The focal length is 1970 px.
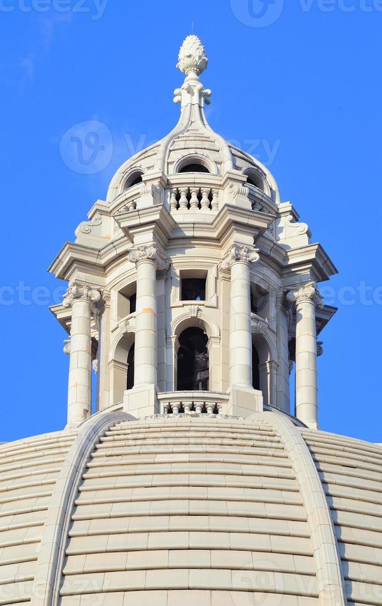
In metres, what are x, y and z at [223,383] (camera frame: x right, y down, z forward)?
(1.09, 2.69, 65.81)

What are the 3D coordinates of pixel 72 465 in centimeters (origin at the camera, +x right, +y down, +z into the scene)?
(-326, 446, 5419)

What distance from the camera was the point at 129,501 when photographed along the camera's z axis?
171 ft

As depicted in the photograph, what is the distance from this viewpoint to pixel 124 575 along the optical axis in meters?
48.9

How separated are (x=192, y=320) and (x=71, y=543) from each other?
18212 millimetres

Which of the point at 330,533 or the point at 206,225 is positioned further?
the point at 206,225

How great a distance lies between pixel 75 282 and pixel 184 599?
78.0ft

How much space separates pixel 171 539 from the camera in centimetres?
4997

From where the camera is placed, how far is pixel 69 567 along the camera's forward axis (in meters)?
49.5

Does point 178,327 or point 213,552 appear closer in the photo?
point 213,552

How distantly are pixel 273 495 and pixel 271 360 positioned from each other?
1588 centimetres

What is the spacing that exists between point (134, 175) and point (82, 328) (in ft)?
23.0

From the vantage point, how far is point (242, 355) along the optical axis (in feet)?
214

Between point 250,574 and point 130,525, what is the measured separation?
12.2 ft

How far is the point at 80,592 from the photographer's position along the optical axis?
48.6 meters

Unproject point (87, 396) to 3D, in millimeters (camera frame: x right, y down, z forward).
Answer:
(-3544, 3194, 67688)

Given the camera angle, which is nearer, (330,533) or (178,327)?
(330,533)

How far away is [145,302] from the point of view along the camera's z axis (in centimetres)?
6625

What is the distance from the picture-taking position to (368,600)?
48.7m

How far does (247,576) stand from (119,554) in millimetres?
3341

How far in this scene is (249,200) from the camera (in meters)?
70.5
